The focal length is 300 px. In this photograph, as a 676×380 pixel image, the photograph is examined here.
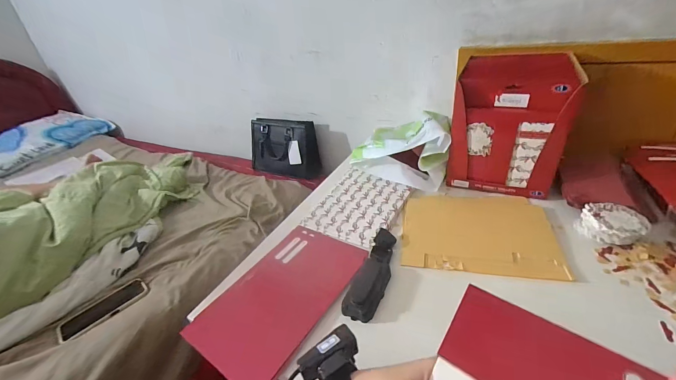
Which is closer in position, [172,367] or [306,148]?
[172,367]

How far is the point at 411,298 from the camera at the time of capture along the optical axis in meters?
0.478

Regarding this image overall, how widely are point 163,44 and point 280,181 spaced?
100.6 cm

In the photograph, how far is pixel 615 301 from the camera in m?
0.425

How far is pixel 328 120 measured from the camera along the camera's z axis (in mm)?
1087

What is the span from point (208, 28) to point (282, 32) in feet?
2.164

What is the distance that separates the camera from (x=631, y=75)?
66.4 cm

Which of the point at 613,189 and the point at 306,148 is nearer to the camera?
the point at 613,189

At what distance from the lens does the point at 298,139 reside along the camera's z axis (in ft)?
3.469

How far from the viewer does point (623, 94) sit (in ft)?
2.247

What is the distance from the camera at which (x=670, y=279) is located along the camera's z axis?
0.439 meters

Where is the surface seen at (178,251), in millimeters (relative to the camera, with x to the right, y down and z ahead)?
(-419, 161, 786)

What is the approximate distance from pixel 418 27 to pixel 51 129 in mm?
1857

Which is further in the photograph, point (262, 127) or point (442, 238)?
point (262, 127)

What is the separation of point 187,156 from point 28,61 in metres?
1.362

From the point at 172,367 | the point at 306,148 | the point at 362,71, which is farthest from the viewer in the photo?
the point at 306,148

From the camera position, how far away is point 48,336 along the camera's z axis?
2.071ft

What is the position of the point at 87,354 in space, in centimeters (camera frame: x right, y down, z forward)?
(-47.1, 31.0, 56.1)

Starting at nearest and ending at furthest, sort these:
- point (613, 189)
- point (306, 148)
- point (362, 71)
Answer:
point (613, 189)
point (362, 71)
point (306, 148)

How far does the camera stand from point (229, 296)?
0.508 metres

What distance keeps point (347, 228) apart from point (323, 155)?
0.566 metres

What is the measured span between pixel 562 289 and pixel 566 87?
13.24 inches

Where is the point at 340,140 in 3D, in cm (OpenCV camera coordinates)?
(1.0, -18.1, 108.6)
